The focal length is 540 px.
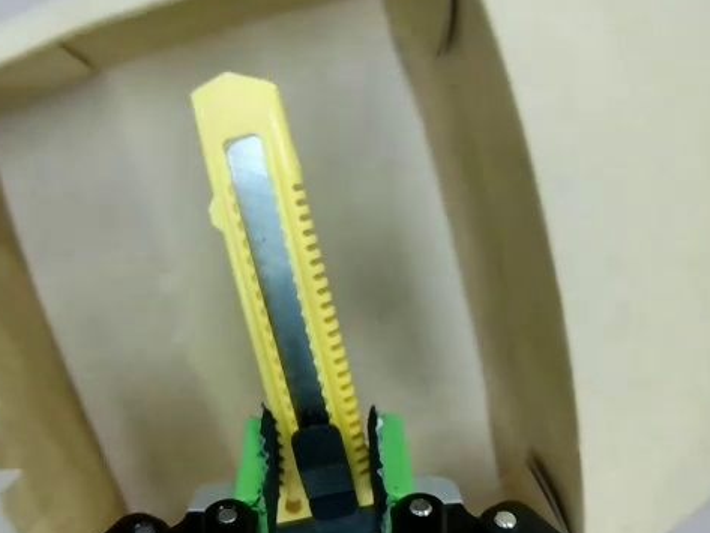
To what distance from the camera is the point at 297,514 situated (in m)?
0.139

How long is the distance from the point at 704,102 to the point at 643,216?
5.5 cm

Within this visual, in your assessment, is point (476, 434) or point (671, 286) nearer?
point (671, 286)

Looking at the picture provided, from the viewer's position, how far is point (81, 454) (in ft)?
0.665

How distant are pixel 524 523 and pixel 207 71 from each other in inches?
7.63

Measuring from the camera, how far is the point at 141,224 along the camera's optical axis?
211 mm

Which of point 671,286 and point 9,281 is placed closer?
point 671,286

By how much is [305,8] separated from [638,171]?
0.142 meters

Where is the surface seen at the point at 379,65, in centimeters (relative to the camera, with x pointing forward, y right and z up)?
(21.9, 1.1, 8.4)

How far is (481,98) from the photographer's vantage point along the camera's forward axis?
0.539 feet

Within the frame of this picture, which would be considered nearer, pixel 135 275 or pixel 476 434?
pixel 135 275

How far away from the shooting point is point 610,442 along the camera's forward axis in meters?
0.164

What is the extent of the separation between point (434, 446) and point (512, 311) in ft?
0.281

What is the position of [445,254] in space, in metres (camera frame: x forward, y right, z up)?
(0.234, 0.039, 0.005)

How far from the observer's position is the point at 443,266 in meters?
0.234

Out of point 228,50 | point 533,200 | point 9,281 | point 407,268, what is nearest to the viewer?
point 533,200

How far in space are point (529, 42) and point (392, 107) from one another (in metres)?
0.088

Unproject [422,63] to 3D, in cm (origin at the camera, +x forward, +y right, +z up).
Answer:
(20.6, 2.7, 8.0)

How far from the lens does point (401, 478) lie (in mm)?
115

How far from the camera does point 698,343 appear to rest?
17.1 centimetres

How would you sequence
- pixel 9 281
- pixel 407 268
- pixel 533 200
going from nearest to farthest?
pixel 533 200 → pixel 9 281 → pixel 407 268

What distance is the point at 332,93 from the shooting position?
0.217 metres

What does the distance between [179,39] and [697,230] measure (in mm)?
201
